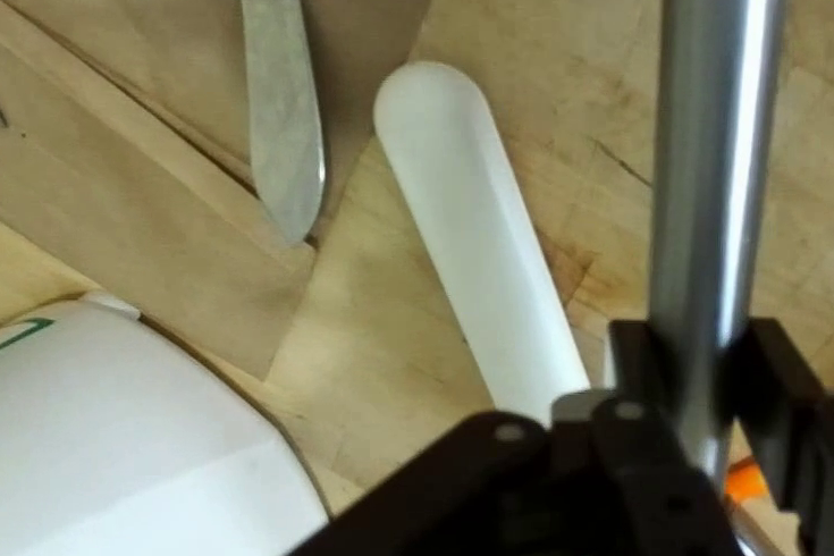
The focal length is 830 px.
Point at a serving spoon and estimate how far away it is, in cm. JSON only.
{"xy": [715, 149], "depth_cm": 13.8}
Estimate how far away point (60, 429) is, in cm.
23.9
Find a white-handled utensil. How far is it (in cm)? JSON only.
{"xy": [485, 239], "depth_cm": 21.1}
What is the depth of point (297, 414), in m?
0.294
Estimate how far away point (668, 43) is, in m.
0.136
